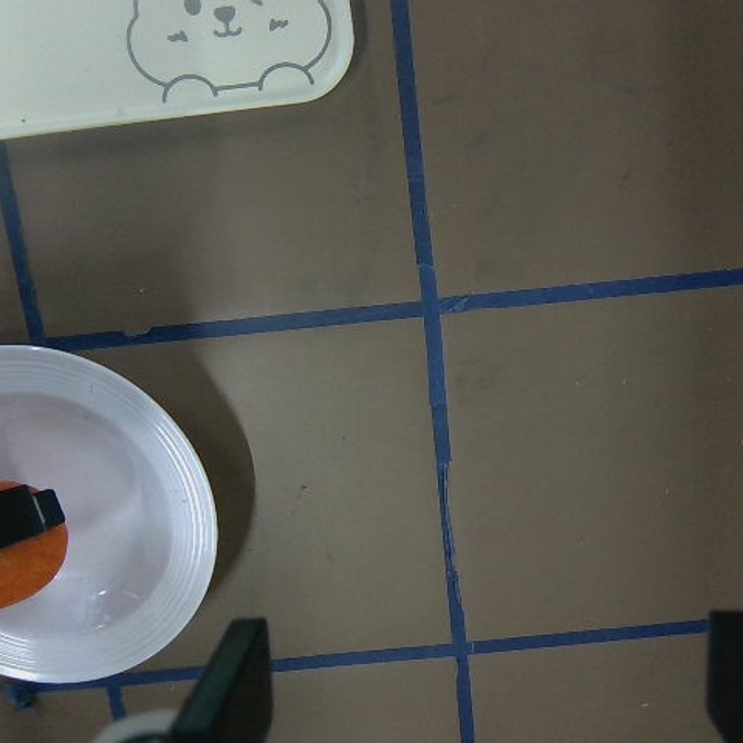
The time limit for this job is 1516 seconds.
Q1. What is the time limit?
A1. 1516 seconds

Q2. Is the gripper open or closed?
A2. Open

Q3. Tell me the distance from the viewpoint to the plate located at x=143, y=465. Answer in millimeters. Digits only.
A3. 449

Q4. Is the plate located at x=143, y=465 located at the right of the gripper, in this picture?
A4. No.

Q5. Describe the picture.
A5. A brown surface marked with a blue tape grid holds a white plate with an orange object on it and a pale tray with a cartoon animal drawing, with dark gripper fingers at the bottom edge.

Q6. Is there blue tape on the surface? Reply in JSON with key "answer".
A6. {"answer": "yes"}

